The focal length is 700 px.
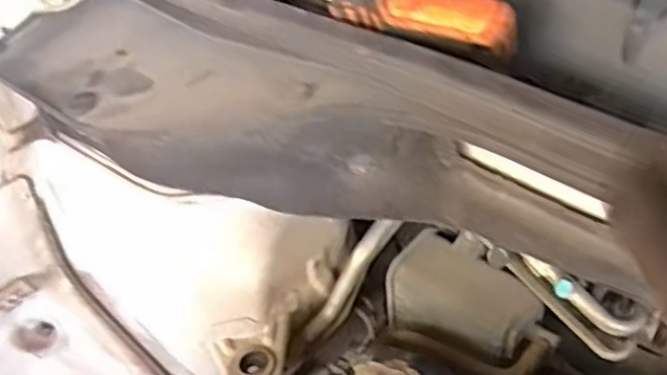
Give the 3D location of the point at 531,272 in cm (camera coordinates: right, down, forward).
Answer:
(17.9, 7.6, 61.2)

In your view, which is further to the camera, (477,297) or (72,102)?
(477,297)

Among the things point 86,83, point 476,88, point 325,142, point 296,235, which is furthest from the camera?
point 296,235

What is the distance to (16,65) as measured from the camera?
20.83 inches

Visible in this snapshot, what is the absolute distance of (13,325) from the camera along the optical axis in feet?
2.148

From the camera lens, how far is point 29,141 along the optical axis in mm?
603

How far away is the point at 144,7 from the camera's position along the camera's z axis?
549 millimetres

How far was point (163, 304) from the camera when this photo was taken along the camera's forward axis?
2.190 ft

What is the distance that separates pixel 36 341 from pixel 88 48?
321mm

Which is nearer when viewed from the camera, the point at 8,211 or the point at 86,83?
the point at 86,83

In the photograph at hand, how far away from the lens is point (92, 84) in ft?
1.609

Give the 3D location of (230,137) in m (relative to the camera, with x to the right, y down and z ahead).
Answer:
(-0.062, -0.030, 0.436)

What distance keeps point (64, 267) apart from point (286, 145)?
33.2 centimetres

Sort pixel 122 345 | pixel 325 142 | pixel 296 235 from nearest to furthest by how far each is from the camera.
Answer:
pixel 325 142 < pixel 296 235 < pixel 122 345

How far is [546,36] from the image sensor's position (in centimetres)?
38.2

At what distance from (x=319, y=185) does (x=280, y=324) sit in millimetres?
205

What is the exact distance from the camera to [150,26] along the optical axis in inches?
20.88

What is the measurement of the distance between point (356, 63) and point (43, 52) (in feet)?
0.874

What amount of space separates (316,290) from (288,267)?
0.169ft

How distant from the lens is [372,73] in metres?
0.390

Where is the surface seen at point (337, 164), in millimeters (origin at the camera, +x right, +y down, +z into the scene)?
(3, -15, 470)

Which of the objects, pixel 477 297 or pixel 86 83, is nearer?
pixel 86 83

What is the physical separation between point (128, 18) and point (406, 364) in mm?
350
